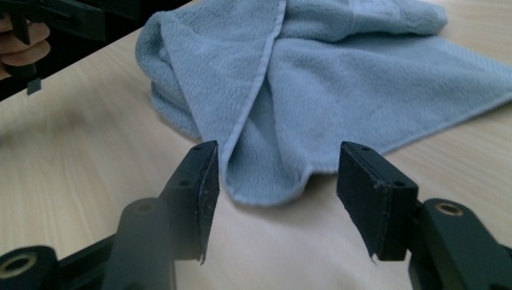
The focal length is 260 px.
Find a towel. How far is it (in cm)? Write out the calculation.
Location: (286, 76)
Edge pixels: (152, 102), (505, 102)
Apparent size = 505 - 152 = 353 px
Real size ~ 29.3 cm
Depth = focal length * real size / apparent size = 260 * 29.3 / 353 = 21.6 cm
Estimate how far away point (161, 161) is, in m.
0.235
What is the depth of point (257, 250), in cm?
16.3
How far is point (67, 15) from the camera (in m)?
0.194
